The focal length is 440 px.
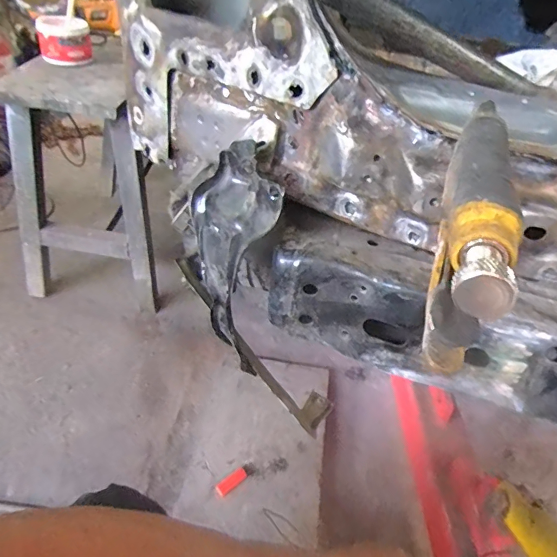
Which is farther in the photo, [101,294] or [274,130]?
[101,294]

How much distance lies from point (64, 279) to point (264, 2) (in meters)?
1.190

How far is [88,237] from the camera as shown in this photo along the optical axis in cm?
111.3

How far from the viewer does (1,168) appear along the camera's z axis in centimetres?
158.4

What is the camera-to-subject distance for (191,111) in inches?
17.41

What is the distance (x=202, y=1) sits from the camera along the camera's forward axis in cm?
52.2

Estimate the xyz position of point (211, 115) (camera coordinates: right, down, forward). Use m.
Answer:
(-0.066, -0.162, 0.431)

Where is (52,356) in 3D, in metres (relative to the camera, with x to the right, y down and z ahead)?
(-0.572, 0.196, 1.107)

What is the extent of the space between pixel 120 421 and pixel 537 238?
3.130ft

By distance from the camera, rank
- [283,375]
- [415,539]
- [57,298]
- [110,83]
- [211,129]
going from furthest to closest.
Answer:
[57,298], [283,375], [110,83], [415,539], [211,129]

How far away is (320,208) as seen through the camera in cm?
40.9

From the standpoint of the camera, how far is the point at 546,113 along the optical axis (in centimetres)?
33.2

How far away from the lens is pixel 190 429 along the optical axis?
101.4 cm

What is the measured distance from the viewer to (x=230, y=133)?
1.398 ft

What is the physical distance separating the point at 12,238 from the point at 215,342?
2.547ft

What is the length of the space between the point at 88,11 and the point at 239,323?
3.153ft

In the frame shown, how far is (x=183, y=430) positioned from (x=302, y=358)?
356mm

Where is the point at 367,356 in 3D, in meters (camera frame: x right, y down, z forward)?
(0.088, 0.077, 0.431)

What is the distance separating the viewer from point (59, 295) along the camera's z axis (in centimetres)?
127.6

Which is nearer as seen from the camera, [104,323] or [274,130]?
[274,130]

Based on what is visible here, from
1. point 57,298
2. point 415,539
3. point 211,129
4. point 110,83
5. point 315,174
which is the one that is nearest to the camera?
point 315,174

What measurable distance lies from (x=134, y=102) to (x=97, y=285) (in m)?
0.918

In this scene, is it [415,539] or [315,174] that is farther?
[415,539]
